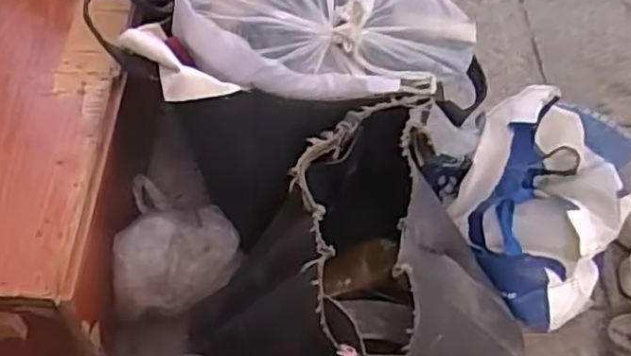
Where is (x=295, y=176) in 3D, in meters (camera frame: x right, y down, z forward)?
(-0.018, -0.001, 0.575)

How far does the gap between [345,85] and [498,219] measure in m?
0.21

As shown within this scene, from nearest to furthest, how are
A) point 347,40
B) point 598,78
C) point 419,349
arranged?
point 419,349 → point 347,40 → point 598,78

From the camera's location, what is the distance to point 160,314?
72.5 cm

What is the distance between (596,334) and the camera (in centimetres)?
77.8

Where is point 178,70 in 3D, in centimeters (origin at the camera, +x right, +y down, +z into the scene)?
(-13.3, -10.4, 64.1)

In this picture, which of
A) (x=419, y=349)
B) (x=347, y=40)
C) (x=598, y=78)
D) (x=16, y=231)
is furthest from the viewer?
(x=598, y=78)

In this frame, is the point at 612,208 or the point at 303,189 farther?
the point at 612,208

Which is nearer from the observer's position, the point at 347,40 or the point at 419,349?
the point at 419,349

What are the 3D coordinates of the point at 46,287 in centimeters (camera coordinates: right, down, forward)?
(-23.5, 9.5, 56.7)

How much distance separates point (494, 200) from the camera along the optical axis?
0.70 meters

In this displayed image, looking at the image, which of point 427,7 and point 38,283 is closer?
point 38,283

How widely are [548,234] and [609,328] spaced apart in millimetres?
156

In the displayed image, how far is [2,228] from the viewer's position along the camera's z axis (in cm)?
60.3

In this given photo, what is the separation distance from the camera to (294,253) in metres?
0.58

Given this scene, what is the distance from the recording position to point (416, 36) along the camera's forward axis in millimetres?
702

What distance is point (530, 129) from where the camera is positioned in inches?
28.62

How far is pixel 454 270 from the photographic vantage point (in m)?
0.62

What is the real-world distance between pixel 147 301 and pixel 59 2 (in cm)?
39.8

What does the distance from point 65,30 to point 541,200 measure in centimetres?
58.4

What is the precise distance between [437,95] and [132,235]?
1.174ft

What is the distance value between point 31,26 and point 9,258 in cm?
34.4

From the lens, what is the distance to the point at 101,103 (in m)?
0.72
